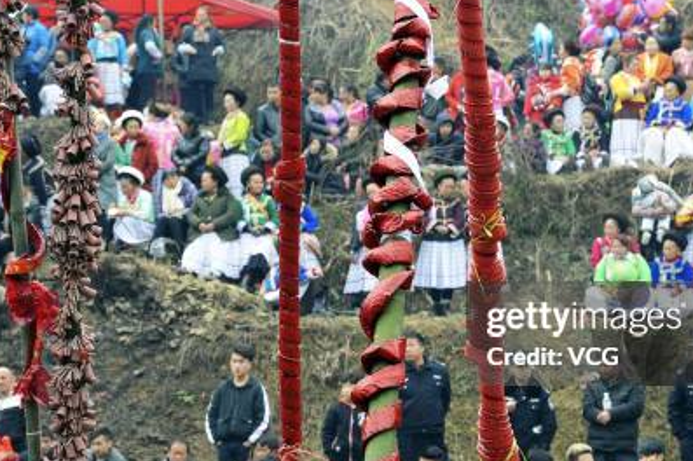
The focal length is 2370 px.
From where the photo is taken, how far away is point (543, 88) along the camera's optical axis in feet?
83.8

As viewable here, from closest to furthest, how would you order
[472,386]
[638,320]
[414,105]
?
[414,105] < [638,320] < [472,386]

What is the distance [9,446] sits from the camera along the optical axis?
17802 mm

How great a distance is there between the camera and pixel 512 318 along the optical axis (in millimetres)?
7497

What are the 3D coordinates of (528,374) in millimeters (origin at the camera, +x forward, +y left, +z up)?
(8232, -631, -501)

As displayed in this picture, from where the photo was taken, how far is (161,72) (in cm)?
2726

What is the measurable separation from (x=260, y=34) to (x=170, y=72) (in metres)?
3.48

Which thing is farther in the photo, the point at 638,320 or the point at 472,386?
the point at 472,386

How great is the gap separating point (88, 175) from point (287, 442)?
1.22m

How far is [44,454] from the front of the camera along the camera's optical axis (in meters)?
8.49

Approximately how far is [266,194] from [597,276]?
3.67m

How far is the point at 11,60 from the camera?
28.7 ft

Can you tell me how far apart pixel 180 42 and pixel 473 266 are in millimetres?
19889

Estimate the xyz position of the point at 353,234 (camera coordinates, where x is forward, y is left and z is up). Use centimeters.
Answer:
(2369, -7, -4)

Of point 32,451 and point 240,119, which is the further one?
point 240,119

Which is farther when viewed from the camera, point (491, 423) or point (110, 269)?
point (110, 269)

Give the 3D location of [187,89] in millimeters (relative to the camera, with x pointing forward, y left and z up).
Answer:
(27604, 1850, 1637)

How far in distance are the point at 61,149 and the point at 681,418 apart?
30.9ft

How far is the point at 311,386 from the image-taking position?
23.1m

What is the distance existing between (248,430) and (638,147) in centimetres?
811

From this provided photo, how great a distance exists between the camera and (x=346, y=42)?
30.8 metres

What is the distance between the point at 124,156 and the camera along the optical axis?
22878 millimetres

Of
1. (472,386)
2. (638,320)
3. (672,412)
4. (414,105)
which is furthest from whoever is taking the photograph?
(472,386)
